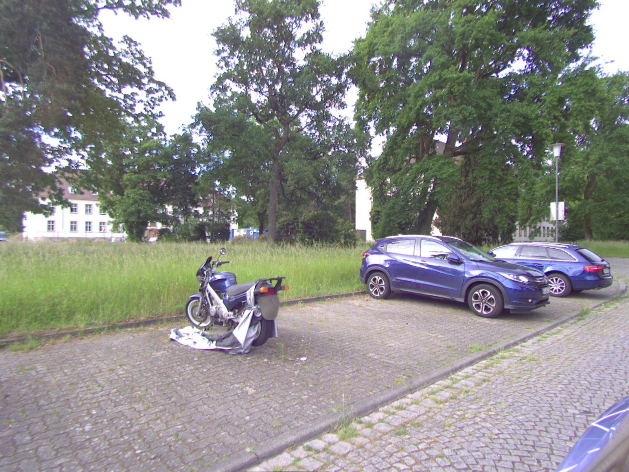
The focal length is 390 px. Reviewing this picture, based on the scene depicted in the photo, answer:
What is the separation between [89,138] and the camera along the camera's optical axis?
90.3 feet

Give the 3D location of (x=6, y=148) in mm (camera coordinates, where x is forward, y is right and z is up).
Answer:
(16300, -13493, 3700)

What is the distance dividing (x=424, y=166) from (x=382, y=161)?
6423mm

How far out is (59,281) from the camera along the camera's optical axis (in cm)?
701

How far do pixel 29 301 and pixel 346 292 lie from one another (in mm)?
6809

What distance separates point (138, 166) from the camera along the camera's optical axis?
153 ft

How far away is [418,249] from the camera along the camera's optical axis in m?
9.27

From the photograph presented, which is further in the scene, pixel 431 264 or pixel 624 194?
pixel 624 194

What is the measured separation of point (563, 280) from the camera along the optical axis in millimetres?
11263

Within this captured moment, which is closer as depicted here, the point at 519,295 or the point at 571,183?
the point at 519,295

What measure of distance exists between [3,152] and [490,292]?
756 inches

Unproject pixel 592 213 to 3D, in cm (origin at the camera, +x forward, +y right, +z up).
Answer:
(5487, 3723, 297)

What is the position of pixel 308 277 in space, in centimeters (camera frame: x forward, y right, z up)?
(995, -17, -100)

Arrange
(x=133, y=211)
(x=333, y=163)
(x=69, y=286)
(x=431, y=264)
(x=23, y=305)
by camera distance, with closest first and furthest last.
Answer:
(x=23, y=305) → (x=69, y=286) → (x=431, y=264) → (x=333, y=163) → (x=133, y=211)

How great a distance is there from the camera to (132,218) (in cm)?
4458

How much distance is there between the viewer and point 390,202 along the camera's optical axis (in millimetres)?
31626

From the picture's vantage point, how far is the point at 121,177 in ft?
160

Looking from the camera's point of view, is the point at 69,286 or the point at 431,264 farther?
the point at 431,264

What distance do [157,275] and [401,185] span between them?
23.9 m

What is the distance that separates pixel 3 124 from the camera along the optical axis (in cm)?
1620

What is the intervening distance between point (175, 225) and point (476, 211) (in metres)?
35.9

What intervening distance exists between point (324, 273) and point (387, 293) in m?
1.86

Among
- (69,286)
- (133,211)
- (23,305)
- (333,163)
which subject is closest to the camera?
(23,305)
